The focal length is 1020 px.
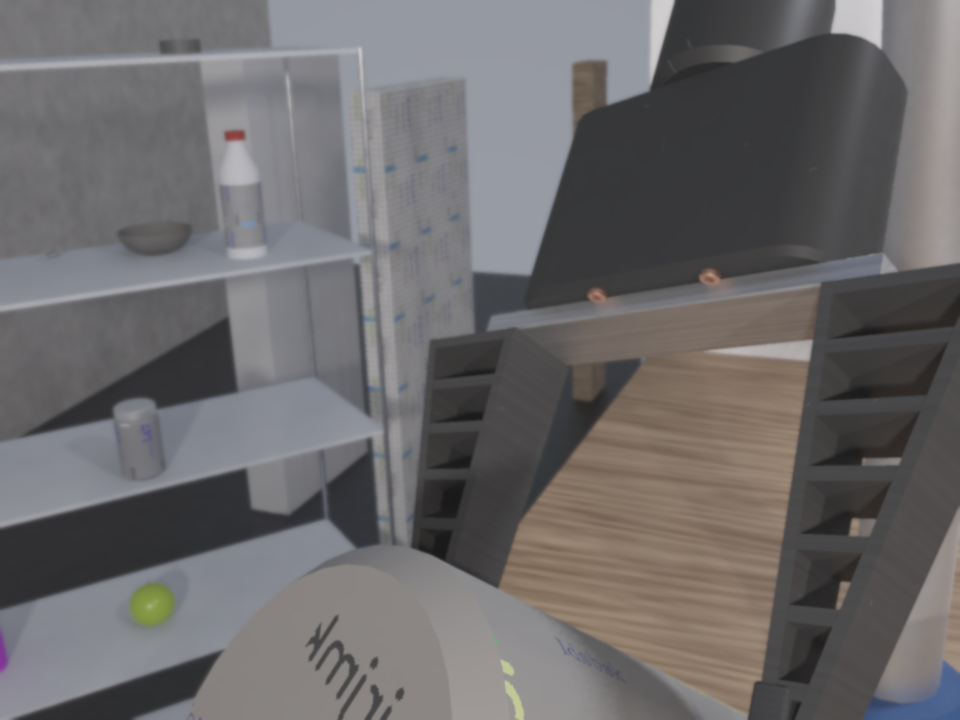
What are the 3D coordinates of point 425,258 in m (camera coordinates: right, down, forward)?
(-0.116, -0.216, 2.169)

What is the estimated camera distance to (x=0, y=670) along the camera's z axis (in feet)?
5.033

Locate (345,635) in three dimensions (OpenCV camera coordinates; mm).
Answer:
(-23, 48, 176)

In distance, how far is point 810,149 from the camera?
231 mm

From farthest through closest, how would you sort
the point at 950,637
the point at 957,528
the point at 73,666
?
the point at 73,666
the point at 950,637
the point at 957,528

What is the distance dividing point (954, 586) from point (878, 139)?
488 mm

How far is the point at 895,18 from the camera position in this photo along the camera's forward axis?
367 millimetres

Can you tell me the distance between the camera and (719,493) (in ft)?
2.529

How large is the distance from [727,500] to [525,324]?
0.521 m

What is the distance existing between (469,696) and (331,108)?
2.627 meters

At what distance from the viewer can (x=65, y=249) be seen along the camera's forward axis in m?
3.396

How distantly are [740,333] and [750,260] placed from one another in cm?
2.5

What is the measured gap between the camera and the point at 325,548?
1866 mm

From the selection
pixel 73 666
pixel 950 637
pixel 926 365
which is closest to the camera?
pixel 926 365

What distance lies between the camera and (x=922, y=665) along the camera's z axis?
473 mm

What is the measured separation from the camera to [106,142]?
358.2cm

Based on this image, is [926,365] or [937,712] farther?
[937,712]

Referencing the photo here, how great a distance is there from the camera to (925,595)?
46.1 cm

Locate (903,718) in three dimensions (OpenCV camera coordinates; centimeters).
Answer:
(19.5, 16.5, 46.9)

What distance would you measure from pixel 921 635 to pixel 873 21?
2.161ft

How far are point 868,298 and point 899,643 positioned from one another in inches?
12.49

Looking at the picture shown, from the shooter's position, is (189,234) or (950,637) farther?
(189,234)

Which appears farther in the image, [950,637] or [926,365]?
[950,637]
